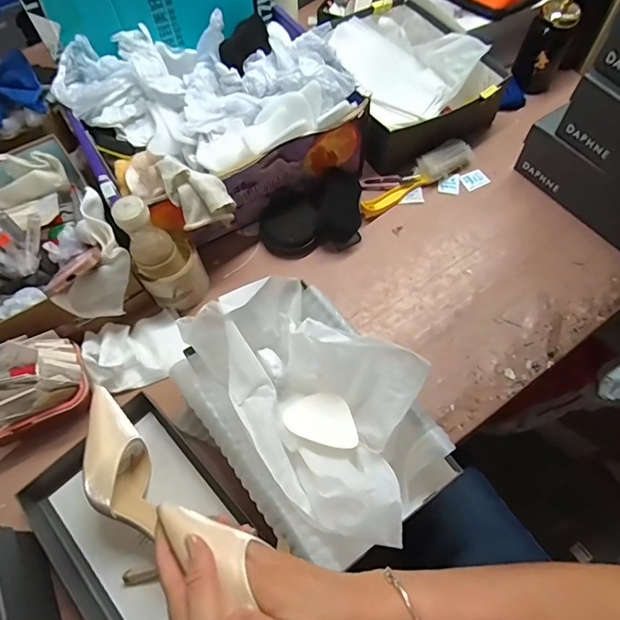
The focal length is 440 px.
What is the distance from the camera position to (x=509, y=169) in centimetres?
75.3

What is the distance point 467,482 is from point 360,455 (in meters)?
0.17

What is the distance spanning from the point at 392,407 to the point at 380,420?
0.069ft

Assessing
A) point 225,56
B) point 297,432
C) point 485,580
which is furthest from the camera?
point 225,56

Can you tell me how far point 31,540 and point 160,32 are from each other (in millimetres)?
724

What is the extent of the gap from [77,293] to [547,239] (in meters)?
0.68

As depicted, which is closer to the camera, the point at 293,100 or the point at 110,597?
the point at 110,597

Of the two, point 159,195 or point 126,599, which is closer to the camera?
point 126,599

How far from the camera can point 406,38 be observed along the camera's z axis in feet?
2.71

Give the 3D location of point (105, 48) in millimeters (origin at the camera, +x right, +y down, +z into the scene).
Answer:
(-314, -401, 675)

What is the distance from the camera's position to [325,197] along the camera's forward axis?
0.69 m

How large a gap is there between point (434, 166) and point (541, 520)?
1128mm

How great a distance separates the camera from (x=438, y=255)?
68.0 centimetres

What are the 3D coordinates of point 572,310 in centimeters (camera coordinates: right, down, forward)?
(37.2, 0.1, 62.3)

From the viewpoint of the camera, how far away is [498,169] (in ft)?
2.48

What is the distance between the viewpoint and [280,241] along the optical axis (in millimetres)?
682

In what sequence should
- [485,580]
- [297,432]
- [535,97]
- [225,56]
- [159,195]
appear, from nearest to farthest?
[485,580] < [297,432] < [159,195] < [225,56] < [535,97]

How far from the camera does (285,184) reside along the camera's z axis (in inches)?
27.00

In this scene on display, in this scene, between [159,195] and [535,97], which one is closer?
[159,195]

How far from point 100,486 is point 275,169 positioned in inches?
18.44

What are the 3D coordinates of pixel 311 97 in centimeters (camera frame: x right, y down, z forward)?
(0.2, -29.9, 61.9)

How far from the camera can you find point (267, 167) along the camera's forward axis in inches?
24.90

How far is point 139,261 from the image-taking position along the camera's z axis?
587 mm
